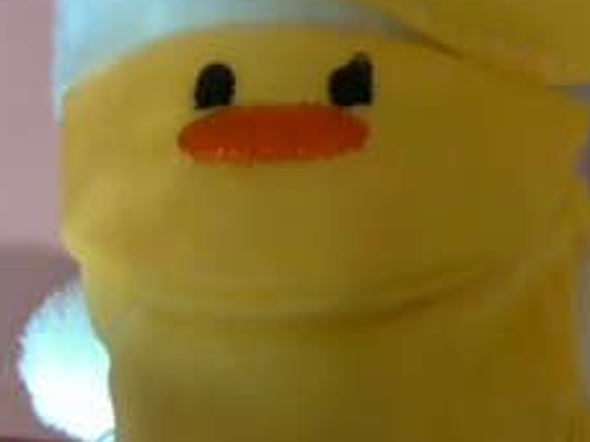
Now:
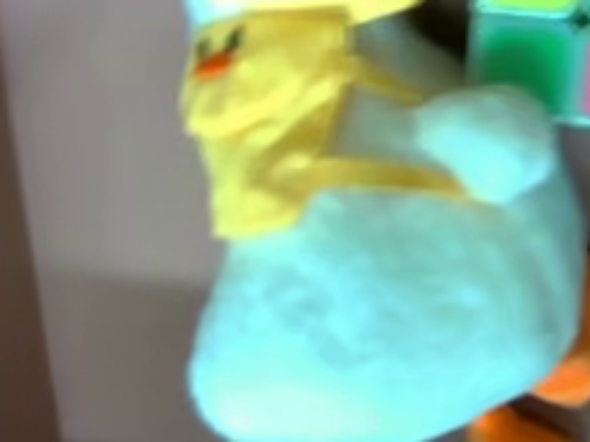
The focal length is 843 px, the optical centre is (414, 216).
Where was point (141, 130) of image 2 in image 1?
[25, 95]
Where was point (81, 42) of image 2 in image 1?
out of view
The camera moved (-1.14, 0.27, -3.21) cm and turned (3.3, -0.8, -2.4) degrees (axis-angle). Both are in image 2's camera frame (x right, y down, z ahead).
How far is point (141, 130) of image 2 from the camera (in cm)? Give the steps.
Match in image 1: (25, 95)
Lens distortion: small
With the camera's turn undone = (25, 95) rotated by (-3.3, 0.8, 2.4) degrees = (46, 129)
Shift in x = 46 - 141 = -95 px
Pixels from centre = 46 - 414 = -368 px
Depth = (focal length · move right - pixels from centre · move ahead) / shift = (843 · (-1.14) - (-368) · (-3.21)) / (-95) = (-961.02 - 1181.28) / (-95) = -2142.3 / (-95) = 22.6 cm
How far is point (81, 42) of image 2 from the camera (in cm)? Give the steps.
Match in image 1: out of view, so can't triangulate
Estimated depth ≈ 21.9 cm
